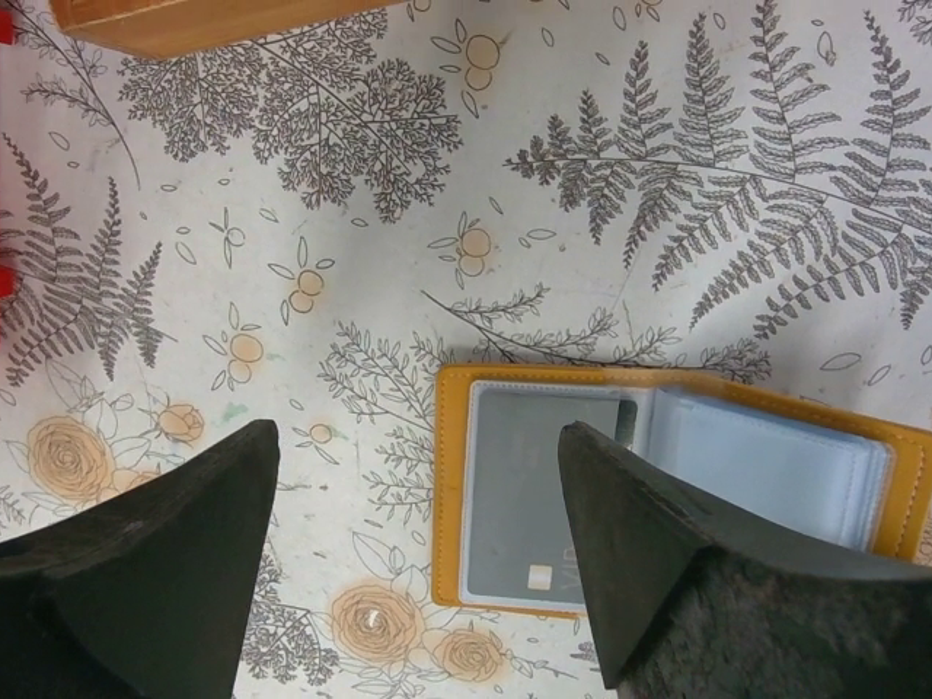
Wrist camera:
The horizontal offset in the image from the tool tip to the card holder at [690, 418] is 8.9 cm to the right.
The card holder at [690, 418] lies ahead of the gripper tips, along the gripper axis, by 3.4 cm.
